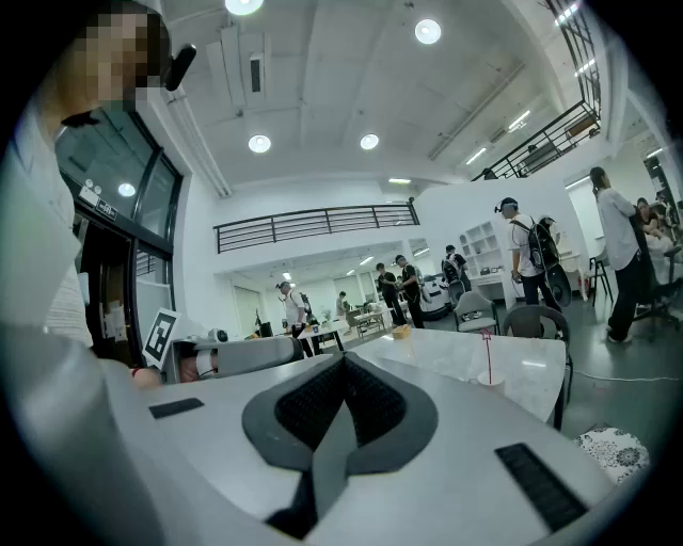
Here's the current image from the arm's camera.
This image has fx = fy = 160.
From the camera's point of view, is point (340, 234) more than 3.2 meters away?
Yes.

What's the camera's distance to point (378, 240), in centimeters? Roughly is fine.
446 centimeters from the camera.

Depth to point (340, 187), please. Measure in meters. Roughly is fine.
About 4.77 meters from the camera.

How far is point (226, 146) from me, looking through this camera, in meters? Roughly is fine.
Somewhere near 3.05 meters.

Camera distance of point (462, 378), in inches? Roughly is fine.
That's 19 inches.

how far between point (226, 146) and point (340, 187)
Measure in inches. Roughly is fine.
Somewhere around 140 inches.

